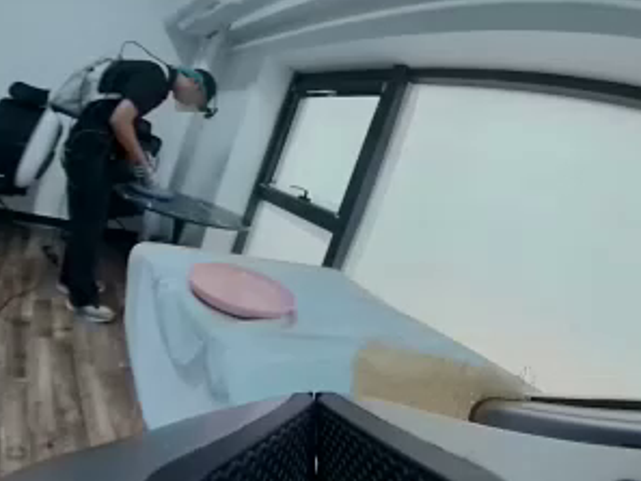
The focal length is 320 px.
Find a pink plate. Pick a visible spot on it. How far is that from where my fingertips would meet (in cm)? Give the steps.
Where the fingertips would meet: at (336, 380), depth ~ 11.0 cm
Pink plate: at (264, 298), depth ~ 71.8 cm
Ahead = object depth - fingertip depth = 71.8 - 11.0 = 60.8 cm
Right of the fingertips ~ -12.1 cm
Down from the fingertips ~ 9.9 cm
Straight-line distance = sqrt(ahead**2 + right**2 + down**2) = sqrt(60.8**2 + (-12.1)**2 + 9.9**2) = 62.8 cm
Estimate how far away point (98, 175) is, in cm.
144.7
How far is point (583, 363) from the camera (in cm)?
84.2
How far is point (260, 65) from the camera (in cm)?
209.6
